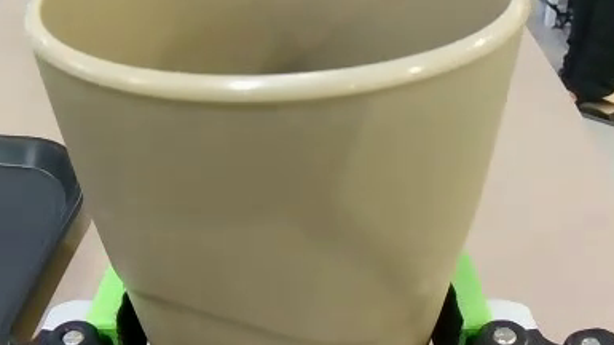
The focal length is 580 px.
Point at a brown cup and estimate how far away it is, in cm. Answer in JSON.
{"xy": [289, 155], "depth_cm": 6.5}
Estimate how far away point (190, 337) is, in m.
0.093
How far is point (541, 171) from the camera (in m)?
0.301
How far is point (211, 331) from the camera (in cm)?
8.9
